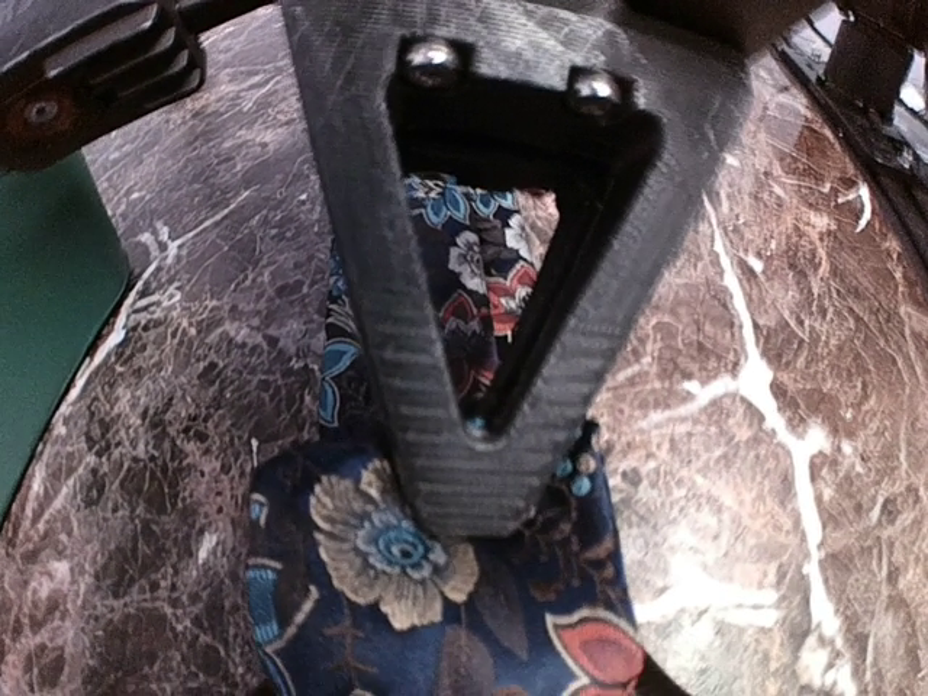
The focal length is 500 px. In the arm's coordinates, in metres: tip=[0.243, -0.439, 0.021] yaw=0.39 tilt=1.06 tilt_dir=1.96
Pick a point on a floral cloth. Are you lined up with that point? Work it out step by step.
Floral cloth: pixel (366, 605)
Spot straight below the gripper: (463, 613)
Error right in the image ≈ -0.013 m
Error up in the image ≈ -0.003 m
Image right, in the arm's axes = (cos(yaw), sin(yaw)) = (cos(0.39), sin(0.39)) = (0.925, 0.380)
Image up, in the arm's axes = (-sin(yaw), cos(yaw)) = (-0.380, 0.925)
Move = error right · image right + error up · image up = -0.013 · (0.925, 0.380) + (-0.003) · (-0.380, 0.925) = (-0.011, -0.008) m
New position = tip + move = (0.243, -0.439) + (-0.011, -0.008) = (0.232, -0.447) m
Length of the move = √((-0.011)² + (-0.008)²) = 0.014 m
Lined up (within 0.02 m)? 0.014 < 0.02, so yes
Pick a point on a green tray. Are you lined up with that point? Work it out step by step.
Green tray: pixel (63, 260)
Spot straight below the gripper: (463, 613)
Error right in the image ≈ -0.126 m
Error up in the image ≈ 0.086 m
Image right, in the arm's axes = (cos(yaw), sin(yaw)) = (cos(0.39), sin(0.39)) = (0.925, 0.380)
Image up, in the arm's axes = (-sin(yaw), cos(yaw)) = (-0.380, 0.925)
Move = error right · image right + error up · image up = -0.126 · (0.925, 0.380) + 0.086 · (-0.380, 0.925) = (-0.149, 0.032) m
New position = tip + move = (0.243, -0.439) + (-0.149, 0.032) = (0.094, -0.407) m
Length of the move = √((-0.149)² + 0.032²) = 0.152 m
Lined up (within 0.02 m)? 0.152 ≥ 0.02, so no
